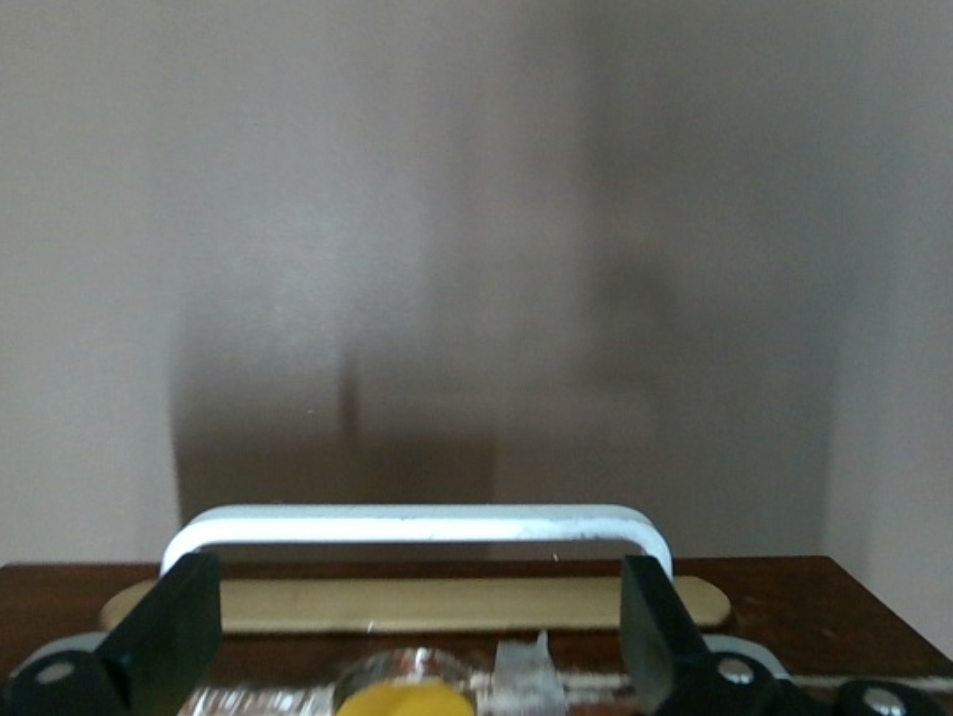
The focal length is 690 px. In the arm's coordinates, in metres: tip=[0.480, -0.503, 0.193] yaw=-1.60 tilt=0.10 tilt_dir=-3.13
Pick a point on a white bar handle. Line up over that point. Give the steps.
White bar handle: at (418, 526)
Where the gripper would land: (444, 362)
Gap right in the picture ≈ -0.004 m
Gap up in the picture ≈ -0.018 m
Picture right, in the arm's axes = (cos(yaw), sin(yaw)) = (cos(-1.60), sin(-1.60)) = (-0.029, -1.000)
Picture up, in the arm's axes = (-sin(yaw), cos(yaw)) = (1.000, -0.029)
Move = gap right · picture right + gap up · picture up = -0.004 · (-0.029, -1.000) + (-0.018) · (1.000, -0.029) = (-0.018, 0.005) m
Goal = tip + move = (0.480, -0.503) + (-0.018, 0.005) = (0.462, -0.498) m
Length of the move = √((-0.018)² + 0.005²) = 0.019 m
Lined up before moving (within 0.02 m)? 0.019 < 0.02, so yes
